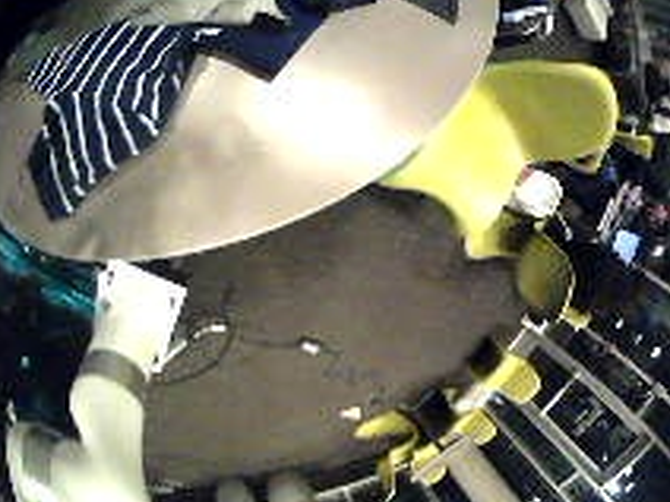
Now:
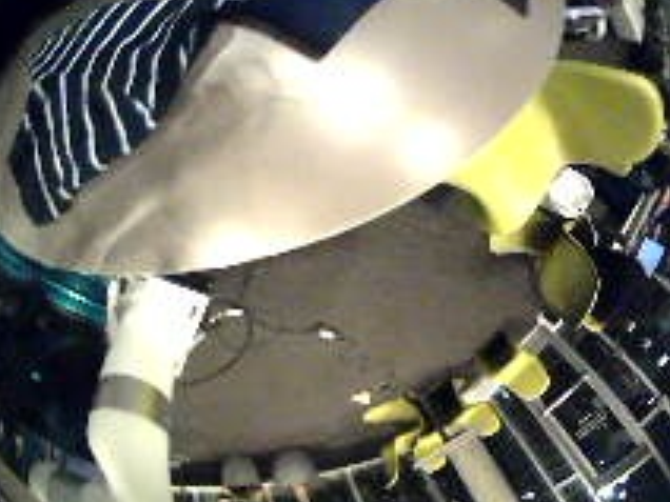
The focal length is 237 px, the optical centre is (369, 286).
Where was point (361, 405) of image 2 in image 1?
[353, 421]
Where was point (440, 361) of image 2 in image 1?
[429, 371]
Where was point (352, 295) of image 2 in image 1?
[333, 307]
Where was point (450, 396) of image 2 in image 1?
[442, 405]
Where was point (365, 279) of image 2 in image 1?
[345, 290]
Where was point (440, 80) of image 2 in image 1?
[375, 89]
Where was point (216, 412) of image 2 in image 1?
[205, 433]
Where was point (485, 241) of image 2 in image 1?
[460, 249]
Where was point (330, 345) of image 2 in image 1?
[314, 359]
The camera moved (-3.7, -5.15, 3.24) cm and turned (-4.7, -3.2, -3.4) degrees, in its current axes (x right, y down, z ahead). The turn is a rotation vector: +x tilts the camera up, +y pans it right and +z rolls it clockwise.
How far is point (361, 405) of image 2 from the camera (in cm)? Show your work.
In image 1: (353, 421)
Lens distortion: too large to triangulate
Depth by eye: about 223.6 cm
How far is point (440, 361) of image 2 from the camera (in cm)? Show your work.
In image 1: (429, 371)
Lens distortion: small
Without the rotation = (429, 371) rotated by (4.7, 3.2, 3.4) degrees = (437, 354)
Shift in y = 354 - 361 = -7 px, too small to triangulate
Depth by eye: about 230.0 cm
